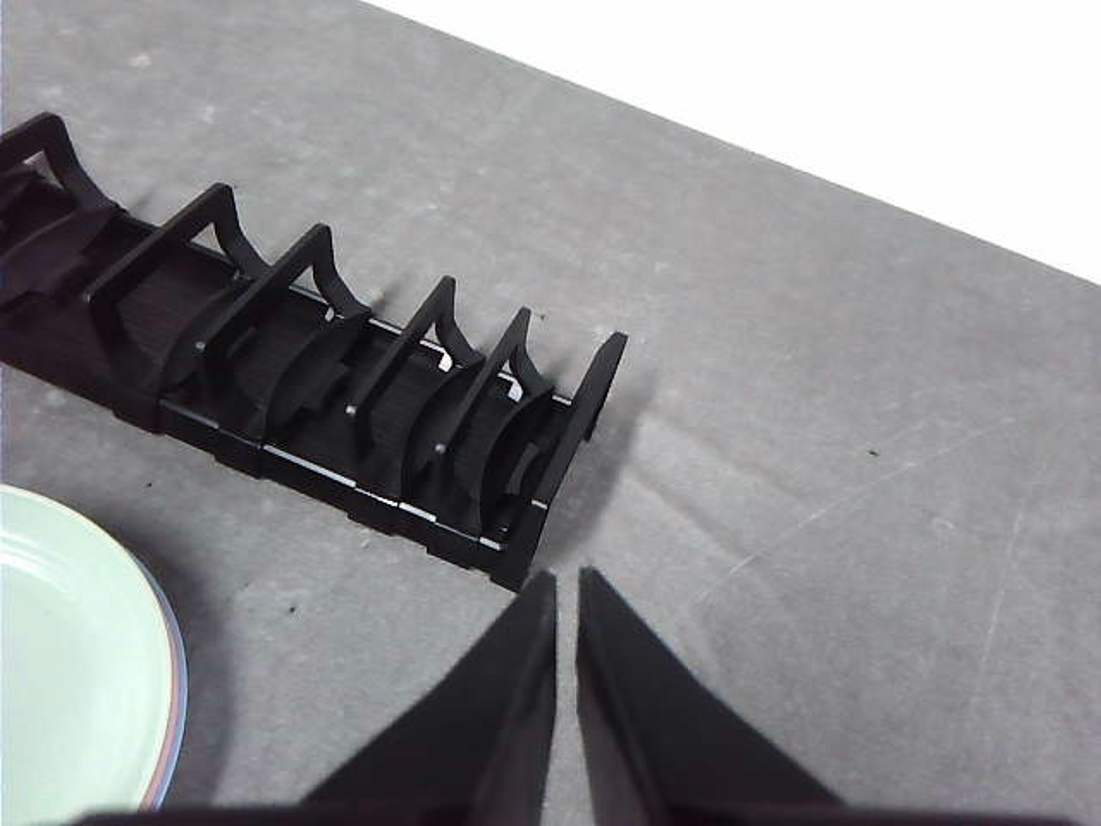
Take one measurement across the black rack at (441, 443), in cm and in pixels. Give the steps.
Real span ≈ 13.0 cm
Edges: (228, 463), (320, 223)
Span in pixels = √((320 − 228)² + (463 − 223)²) = 257 px
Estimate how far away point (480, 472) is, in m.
0.388
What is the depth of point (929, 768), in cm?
36.6
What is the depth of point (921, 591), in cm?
42.9
